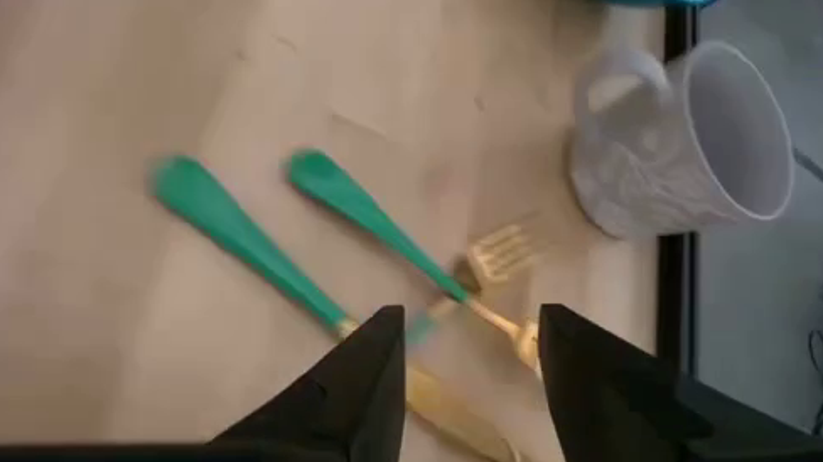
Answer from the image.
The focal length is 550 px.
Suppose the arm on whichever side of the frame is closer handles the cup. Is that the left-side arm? No
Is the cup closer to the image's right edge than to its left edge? Yes
